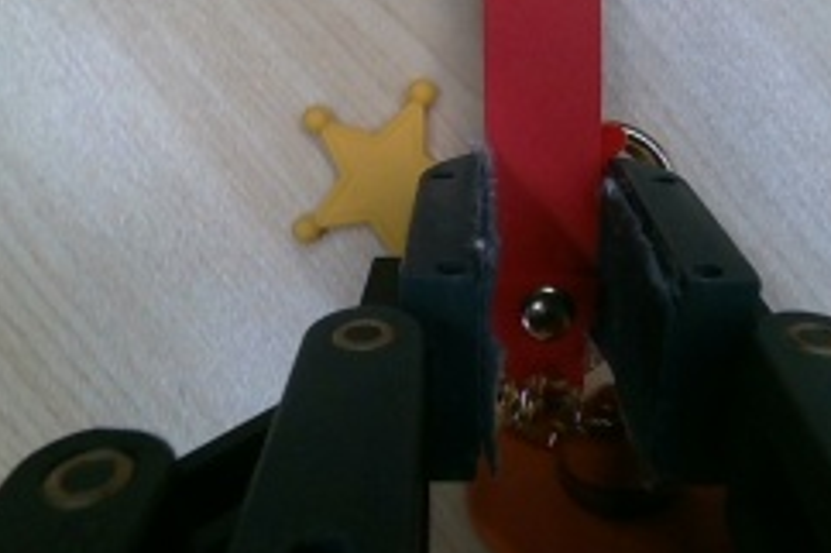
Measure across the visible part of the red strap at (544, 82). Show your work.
Real span ≈ 1.4 cm
Opposite edges: (485, 82), (599, 82)
Span in the image = 599 - 485 = 114 px
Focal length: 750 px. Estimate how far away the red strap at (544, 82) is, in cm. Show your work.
Depth = focal length * real span / span in the image = 750 * 1.4 / 114 = 9.2 cm
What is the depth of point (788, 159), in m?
0.12
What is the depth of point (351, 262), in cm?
11.4
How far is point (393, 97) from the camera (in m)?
0.12
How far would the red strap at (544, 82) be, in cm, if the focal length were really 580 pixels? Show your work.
Depth = focal length * real span / span in the image = 580 * 1.4 / 114 = 7.1 cm
